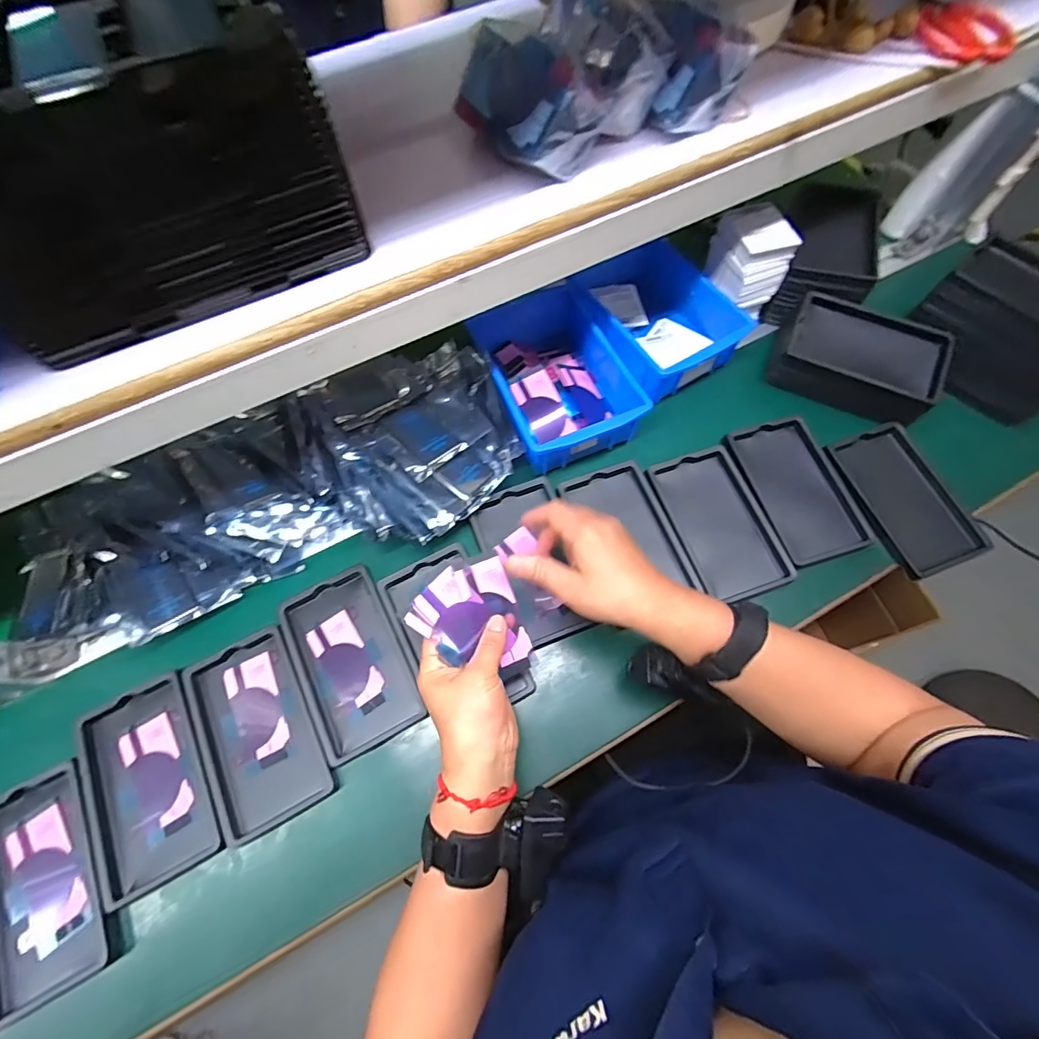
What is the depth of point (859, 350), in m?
0.513
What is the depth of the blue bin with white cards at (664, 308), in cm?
56.3
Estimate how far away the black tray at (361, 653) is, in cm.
44.6
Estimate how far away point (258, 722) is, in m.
0.419
